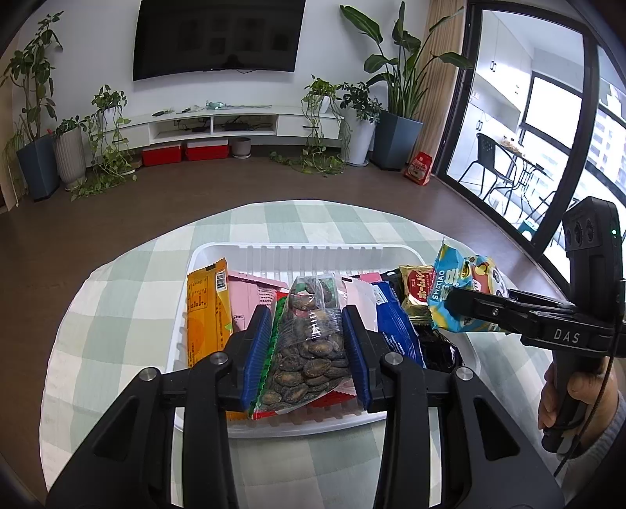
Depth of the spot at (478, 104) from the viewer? 1.74 meters.
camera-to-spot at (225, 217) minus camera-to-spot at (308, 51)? -1.12 meters.
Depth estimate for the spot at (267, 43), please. 1.34 meters.
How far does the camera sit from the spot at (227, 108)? 1.53 meters.
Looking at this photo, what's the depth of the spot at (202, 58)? 1.26 meters.
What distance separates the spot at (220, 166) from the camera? 1.62 meters.
